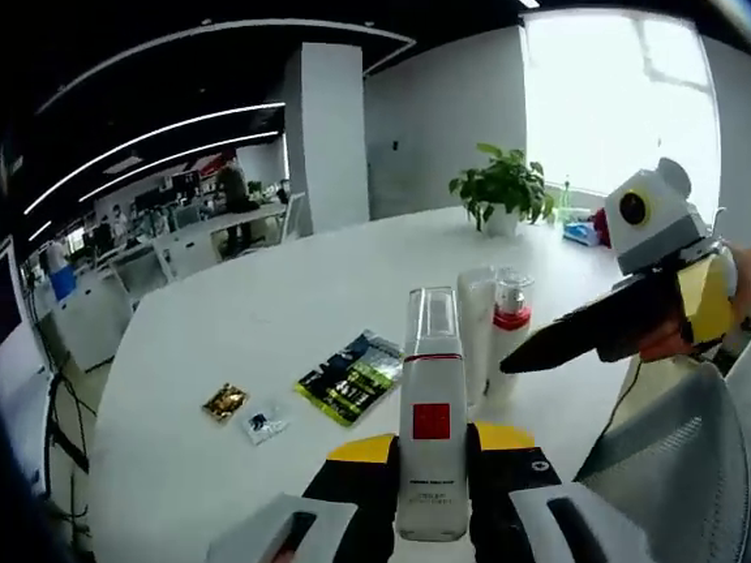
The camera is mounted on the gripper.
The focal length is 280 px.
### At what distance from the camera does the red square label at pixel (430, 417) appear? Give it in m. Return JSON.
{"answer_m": 0.102}

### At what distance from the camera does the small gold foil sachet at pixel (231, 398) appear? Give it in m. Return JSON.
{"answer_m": 0.324}

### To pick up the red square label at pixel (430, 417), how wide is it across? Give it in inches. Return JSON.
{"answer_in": 0.5}

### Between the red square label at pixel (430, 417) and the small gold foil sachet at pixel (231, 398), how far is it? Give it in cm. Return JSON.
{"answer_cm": 36.9}

